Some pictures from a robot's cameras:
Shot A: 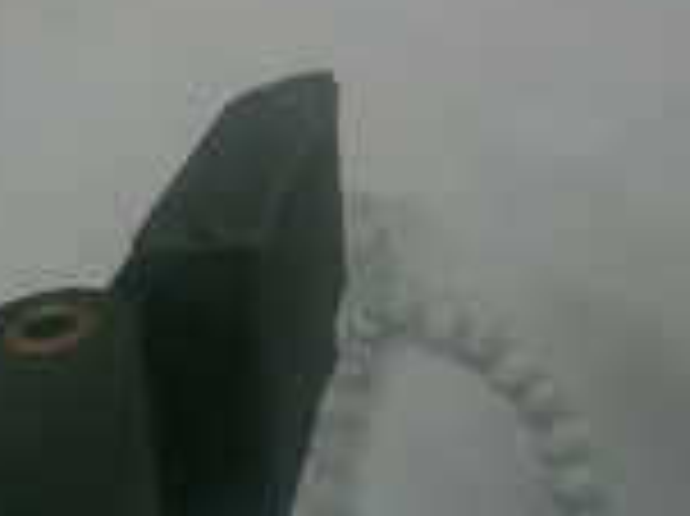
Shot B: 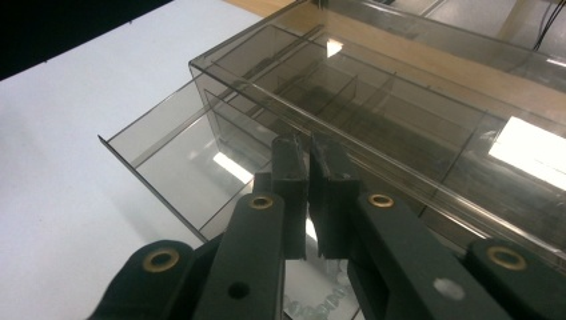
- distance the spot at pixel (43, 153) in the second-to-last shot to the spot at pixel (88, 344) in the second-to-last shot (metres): 0.095
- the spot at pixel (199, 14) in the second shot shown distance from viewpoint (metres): 0.432
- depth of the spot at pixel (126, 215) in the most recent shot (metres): 0.235
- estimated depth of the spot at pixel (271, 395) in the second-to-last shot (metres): 0.081
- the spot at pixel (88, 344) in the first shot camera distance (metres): 0.074
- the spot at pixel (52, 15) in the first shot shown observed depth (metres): 0.172
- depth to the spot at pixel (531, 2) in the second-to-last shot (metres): 0.158
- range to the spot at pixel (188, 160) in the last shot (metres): 0.266
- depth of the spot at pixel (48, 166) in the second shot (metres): 0.270
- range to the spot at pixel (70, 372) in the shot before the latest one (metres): 0.072
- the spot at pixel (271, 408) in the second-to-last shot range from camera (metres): 0.081
